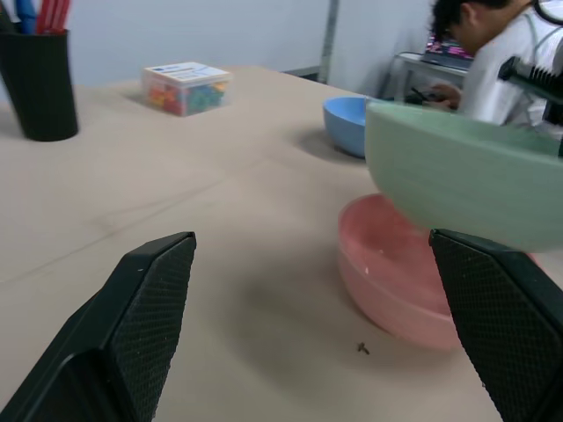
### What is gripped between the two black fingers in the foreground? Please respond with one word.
Nothing

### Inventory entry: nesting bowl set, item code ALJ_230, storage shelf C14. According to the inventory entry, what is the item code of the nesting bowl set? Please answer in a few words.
ALJ_230

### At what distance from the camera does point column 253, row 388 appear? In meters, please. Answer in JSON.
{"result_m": 0.195}

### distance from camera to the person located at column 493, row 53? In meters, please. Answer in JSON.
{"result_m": 0.867}

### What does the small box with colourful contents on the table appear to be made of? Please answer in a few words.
Clear plastic

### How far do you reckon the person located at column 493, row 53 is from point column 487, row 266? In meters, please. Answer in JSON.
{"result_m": 1.022}

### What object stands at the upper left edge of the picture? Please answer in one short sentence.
It is a black cup holding red and blue items.

